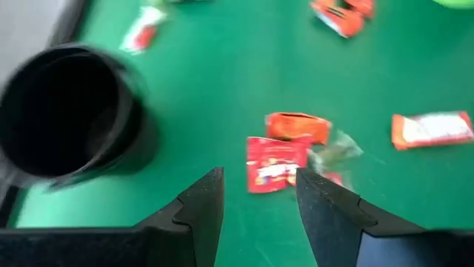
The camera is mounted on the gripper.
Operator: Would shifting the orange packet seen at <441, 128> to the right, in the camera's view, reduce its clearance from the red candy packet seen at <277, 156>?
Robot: No
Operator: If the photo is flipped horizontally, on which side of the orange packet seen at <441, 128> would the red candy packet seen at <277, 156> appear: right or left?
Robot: Right
